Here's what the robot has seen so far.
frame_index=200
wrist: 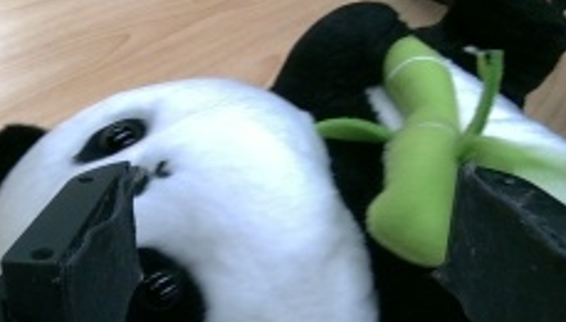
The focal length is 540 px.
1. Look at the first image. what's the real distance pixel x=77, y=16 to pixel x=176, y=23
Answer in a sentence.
Going straight from pixel x=77, y=16 to pixel x=176, y=23 covers 5.9 centimeters.
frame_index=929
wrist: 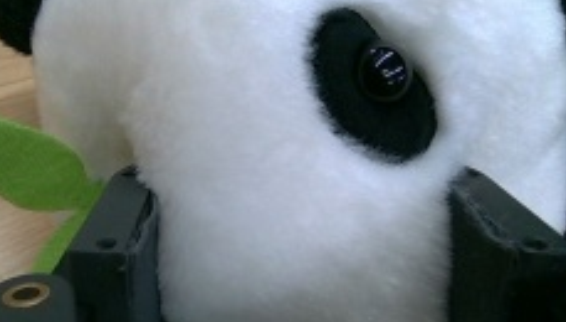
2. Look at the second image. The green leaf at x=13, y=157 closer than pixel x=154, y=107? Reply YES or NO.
NO
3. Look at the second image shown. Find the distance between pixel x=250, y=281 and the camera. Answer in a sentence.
The depth at pixel x=250, y=281 is 9.9 centimeters.
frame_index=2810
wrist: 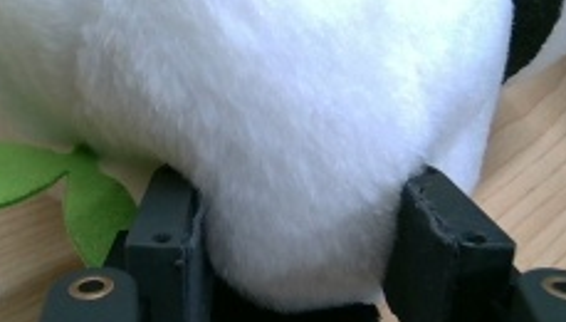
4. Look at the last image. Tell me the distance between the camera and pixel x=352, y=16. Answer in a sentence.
The camera's distance to pixel x=352, y=16 comes out to 9.9 centimeters.
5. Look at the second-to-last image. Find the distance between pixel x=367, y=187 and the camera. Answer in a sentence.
The distance between the lens and pixel x=367, y=187 is 10.0 centimeters.
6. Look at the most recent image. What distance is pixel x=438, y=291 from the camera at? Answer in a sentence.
The distance from the camera to pixel x=438, y=291 is 7.8 centimeters.
